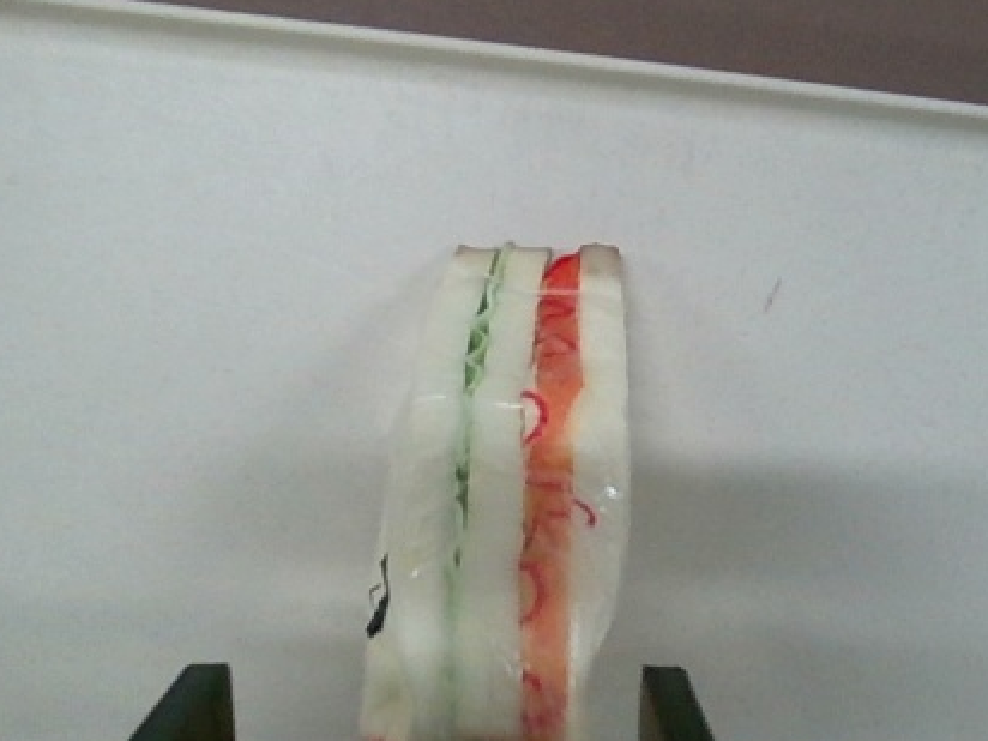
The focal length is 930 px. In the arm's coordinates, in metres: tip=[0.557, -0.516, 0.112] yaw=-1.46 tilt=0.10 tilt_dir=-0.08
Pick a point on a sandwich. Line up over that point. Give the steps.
Sandwich: pixel (497, 543)
Going straight down, the gripper lands at: (443, 678)
Gap right in the picture ≈ 0.010 m
Gap up in the picture ≈ 0.024 m
Picture right, in the arm's axes = (cos(yaw), sin(yaw)) = (cos(-1.46), sin(-1.46)) = (0.111, -0.994)
Picture up, in the arm's axes = (-sin(yaw), cos(yaw)) = (0.994, 0.111)
Move = gap right × picture right + gap up × picture up = 0.010 × (0.111, -0.994) + 0.024 × (0.994, 0.111) = (0.025, -0.007) m
Target = tip + move = (0.557, -0.516) + (0.025, -0.007) = (0.582, -0.523) m
Length of the move = √(0.025² + (-0.007)²) = 0.026 m
Lined up already (within 0.02 m)? 0.026 ≥ 0.02, so no
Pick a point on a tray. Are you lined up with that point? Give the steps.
Tray: pixel (51, 317)
Going straight down, the gripper lands at: (443, 678)
Gap right in the picture ≈ -0.111 m
Gap up in the picture ≈ 0.071 m
Picture right, in the arm's axes = (cos(yaw), sin(yaw)) = (cos(-1.46), sin(-1.46)) = (0.111, -0.994)
Picture up, in the arm's axes = (-sin(yaw), cos(yaw)) = (0.994, 0.111)
Move = gap right × picture right + gap up × picture up = -0.111 × (0.111, -0.994) + 0.071 × (0.994, 0.111) = (0.058, 0.118) m
Target = tip + move = (0.557, -0.516) + (0.058, 0.118) = (0.615, -0.398) m
Length of the move = √(0.058² + 0.118²) = 0.131 m
Lined up (within 0.02 m)? 0.131 ≥ 0.02, so no
